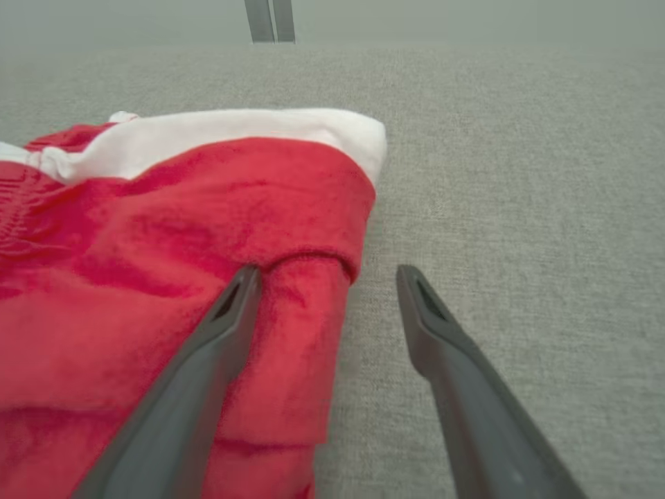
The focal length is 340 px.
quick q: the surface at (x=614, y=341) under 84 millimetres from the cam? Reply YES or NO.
NO
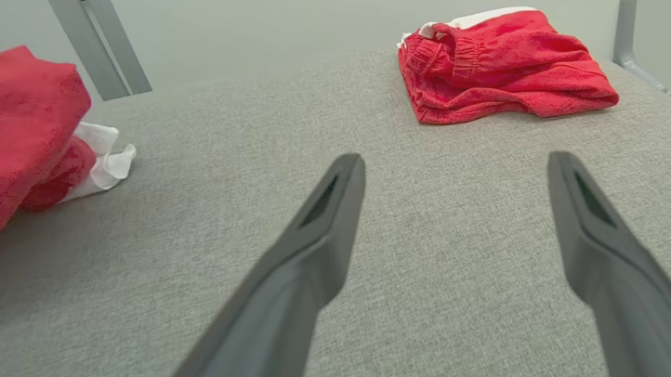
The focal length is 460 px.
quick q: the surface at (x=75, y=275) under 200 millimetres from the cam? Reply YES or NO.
NO
